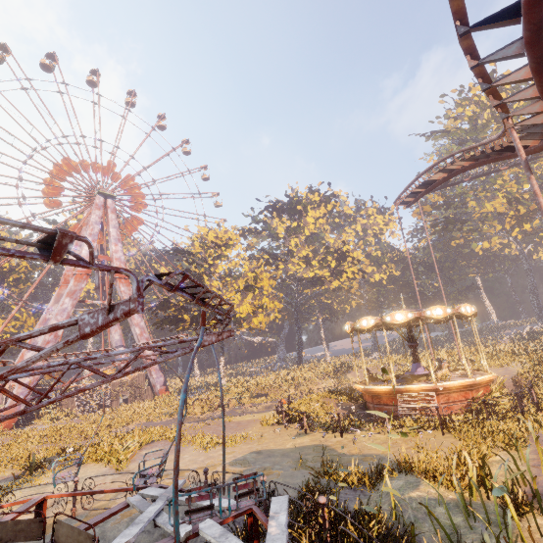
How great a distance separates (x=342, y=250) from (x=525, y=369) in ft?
97.7

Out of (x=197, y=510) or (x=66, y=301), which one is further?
(x=66, y=301)

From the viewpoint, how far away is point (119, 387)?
38798mm

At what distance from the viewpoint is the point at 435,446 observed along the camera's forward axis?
10.9 m

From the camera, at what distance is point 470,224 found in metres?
47.6

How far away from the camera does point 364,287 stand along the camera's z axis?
73.1 meters

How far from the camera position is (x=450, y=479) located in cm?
755

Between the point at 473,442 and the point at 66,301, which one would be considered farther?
the point at 66,301

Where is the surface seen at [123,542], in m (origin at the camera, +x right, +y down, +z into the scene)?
(-2.29, 4.23, 5.26)

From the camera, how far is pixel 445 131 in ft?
163

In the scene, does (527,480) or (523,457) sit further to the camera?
(523,457)

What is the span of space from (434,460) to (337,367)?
33.4 m

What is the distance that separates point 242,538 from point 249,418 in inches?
590

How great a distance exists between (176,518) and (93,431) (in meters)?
26.2

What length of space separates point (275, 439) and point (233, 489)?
36.4ft

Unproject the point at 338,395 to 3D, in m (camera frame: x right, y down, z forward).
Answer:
(5.01, 9.05, 23.25)

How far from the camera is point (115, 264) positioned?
40753 millimetres

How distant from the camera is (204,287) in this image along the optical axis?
304cm

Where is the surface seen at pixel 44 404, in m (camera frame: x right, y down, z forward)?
(-2.70, 1.57, 3.99)

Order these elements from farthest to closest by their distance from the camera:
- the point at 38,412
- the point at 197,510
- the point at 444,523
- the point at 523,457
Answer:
the point at 38,412
the point at 523,457
the point at 444,523
the point at 197,510

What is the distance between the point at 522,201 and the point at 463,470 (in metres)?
43.4

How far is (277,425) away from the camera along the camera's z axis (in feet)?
56.8

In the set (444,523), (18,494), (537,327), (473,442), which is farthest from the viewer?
(537,327)
